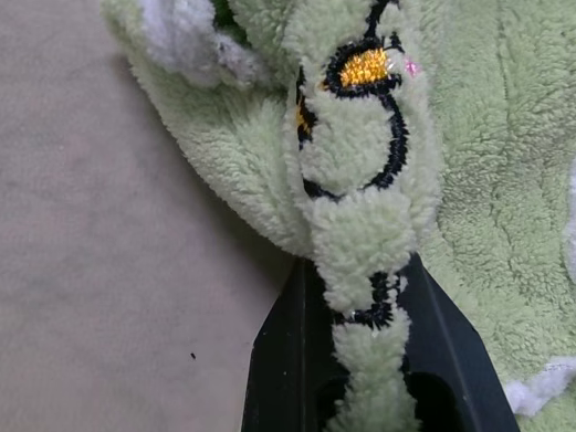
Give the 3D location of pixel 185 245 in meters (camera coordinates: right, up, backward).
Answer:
(-0.023, -0.007, -0.099)

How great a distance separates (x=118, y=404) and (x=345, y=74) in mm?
75

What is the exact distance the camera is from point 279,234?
0.08 m

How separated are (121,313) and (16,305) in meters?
0.02

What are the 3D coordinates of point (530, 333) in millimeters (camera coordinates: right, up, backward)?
(53, -26, -93)

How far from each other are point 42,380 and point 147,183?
1.72 inches

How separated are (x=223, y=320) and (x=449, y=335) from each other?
5.5cm

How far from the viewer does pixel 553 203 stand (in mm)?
96

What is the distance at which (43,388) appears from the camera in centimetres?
8.2

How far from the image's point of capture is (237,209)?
0.09m

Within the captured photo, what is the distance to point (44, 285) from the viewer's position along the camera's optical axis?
8.6cm

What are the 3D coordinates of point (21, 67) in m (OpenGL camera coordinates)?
(-0.056, 0.031, -0.093)

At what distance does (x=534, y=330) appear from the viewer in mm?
93

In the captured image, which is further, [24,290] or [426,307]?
[24,290]

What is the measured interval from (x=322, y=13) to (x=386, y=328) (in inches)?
1.73

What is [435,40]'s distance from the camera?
0.08 meters

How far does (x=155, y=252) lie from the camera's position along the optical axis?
96 mm

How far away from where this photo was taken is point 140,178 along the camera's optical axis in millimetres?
98

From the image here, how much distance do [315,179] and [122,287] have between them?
5.3 cm

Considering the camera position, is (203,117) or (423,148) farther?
(203,117)

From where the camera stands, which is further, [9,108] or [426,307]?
[9,108]
